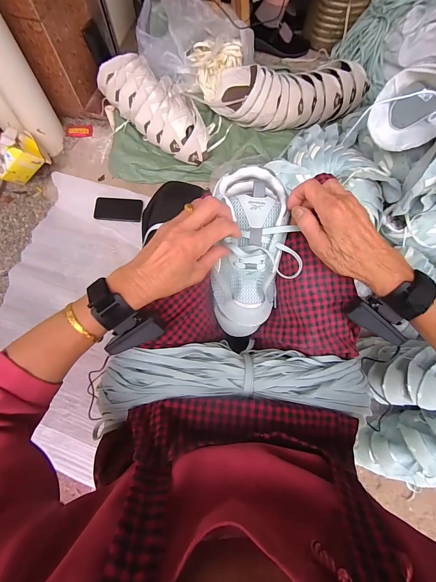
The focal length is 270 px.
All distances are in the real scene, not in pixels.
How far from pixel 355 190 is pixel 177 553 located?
79.4 centimetres

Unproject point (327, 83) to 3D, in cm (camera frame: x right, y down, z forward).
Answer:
(32.1, -60.8, 79.3)

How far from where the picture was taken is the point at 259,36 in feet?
3.12

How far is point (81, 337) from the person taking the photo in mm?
281

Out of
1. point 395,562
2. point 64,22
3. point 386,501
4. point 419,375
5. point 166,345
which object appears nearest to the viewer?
point 395,562

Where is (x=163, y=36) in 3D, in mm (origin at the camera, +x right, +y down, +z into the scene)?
(-186, -862, 916)

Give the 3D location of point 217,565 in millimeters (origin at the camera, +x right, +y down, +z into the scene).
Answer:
(0, 182, 179)

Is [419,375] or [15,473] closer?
[15,473]

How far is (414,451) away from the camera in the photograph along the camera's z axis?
21.90 inches

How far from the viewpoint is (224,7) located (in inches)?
32.92

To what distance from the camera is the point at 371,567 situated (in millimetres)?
175

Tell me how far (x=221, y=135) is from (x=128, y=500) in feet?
3.14

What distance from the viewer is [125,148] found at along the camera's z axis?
86.9 centimetres

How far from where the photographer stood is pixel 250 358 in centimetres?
35.6

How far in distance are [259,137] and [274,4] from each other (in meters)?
0.50

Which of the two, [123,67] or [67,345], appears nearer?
[67,345]

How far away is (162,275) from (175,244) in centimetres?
3.8

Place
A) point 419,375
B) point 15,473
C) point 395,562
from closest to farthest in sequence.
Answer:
point 395,562, point 15,473, point 419,375

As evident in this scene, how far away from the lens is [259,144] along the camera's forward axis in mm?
846

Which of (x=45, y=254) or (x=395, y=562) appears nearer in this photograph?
(x=395, y=562)

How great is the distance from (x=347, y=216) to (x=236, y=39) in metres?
0.91

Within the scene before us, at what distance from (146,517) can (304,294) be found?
28.9 cm

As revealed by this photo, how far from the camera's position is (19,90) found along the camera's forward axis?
77.5 cm
